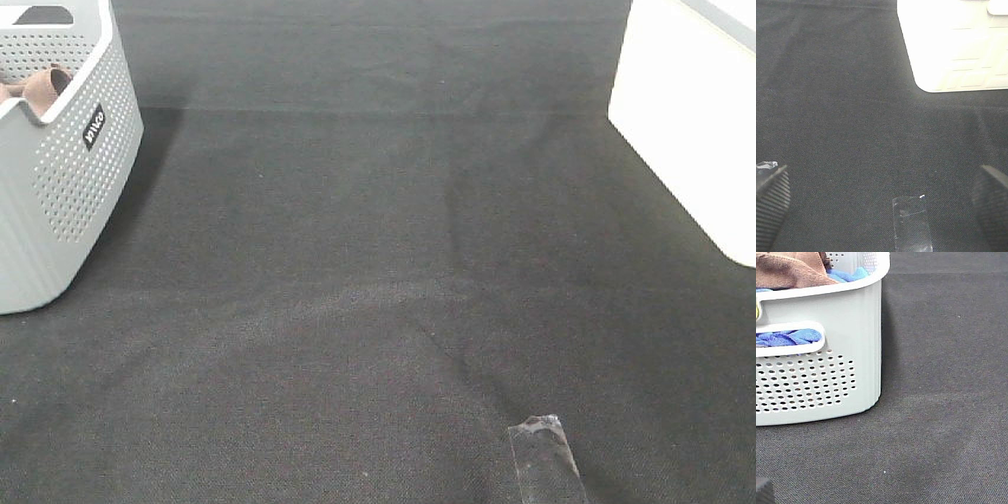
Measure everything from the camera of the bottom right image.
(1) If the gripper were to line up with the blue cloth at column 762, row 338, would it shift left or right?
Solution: Left.
